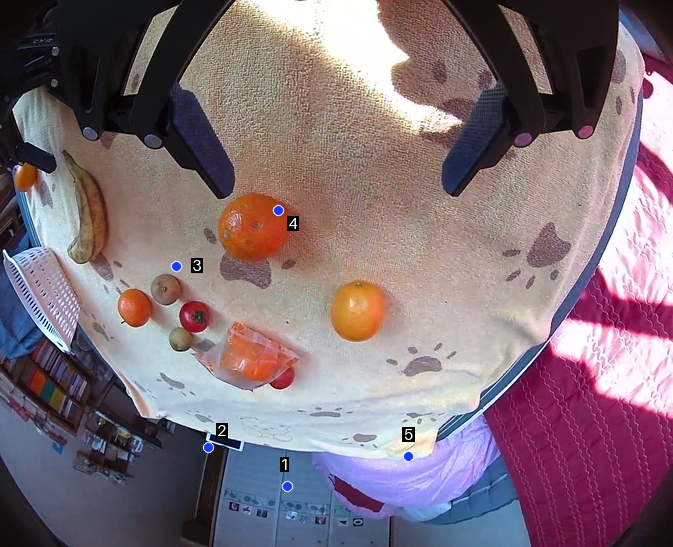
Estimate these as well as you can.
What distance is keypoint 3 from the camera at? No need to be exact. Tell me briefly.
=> I'd estimate 7 in.
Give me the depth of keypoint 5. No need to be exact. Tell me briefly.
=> It's 15 in away.
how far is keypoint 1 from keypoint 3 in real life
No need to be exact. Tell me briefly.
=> ~151 in
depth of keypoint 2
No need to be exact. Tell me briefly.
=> Depth: 154 in.
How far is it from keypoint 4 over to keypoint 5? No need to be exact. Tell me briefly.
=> About 20 in, straight-line.
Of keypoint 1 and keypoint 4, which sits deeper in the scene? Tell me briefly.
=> Keypoint 1.
